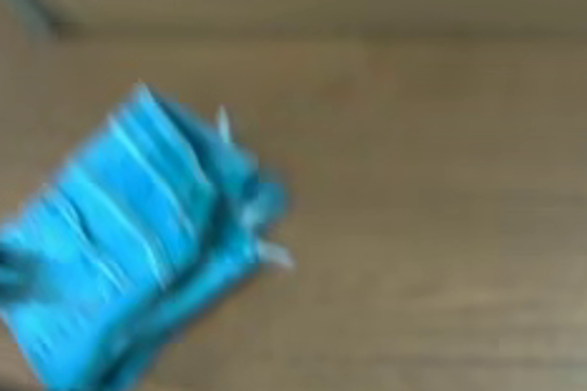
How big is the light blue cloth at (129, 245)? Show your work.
Actual span ≈ 23.5 cm
Edges: (23, 352), (232, 143)
Span in the image = √((232 − 23)² + (352 − 143)²) = 296 px
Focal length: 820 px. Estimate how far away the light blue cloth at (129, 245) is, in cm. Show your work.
Depth = focal length × actual span / span in the image = 820 × 23.5 / 296 = 65.1 cm
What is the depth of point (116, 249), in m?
0.673
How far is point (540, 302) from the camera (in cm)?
56.6
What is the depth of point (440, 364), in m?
0.566
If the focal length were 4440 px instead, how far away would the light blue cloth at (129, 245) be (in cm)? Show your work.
Depth = focal length × actual span / span in the image = 4440 × 23.5 / 296 = 352.5 cm
